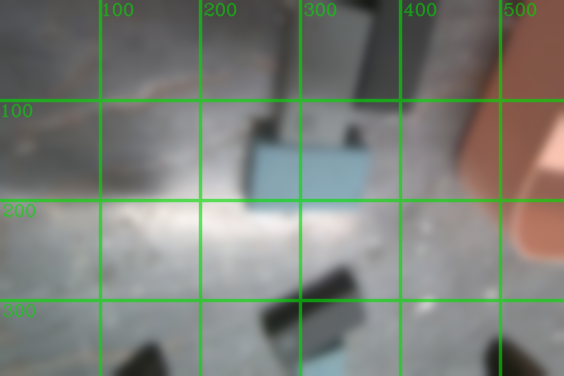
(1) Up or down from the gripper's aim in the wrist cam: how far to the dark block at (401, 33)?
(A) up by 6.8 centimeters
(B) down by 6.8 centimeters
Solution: (A)
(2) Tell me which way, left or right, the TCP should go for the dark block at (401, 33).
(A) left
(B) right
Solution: (B)
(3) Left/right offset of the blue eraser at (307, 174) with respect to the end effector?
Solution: Left by 0.7 centimeters.
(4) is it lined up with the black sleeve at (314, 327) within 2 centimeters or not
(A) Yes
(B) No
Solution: (B)
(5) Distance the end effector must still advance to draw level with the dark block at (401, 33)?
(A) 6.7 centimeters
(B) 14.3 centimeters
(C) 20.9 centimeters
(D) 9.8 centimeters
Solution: (A)
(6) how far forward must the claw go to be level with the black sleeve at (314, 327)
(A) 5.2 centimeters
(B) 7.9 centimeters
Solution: (A)
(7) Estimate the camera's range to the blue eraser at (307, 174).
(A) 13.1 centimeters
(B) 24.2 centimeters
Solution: (A)
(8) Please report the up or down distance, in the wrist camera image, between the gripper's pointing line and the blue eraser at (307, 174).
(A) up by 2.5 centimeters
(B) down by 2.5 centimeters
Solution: (A)
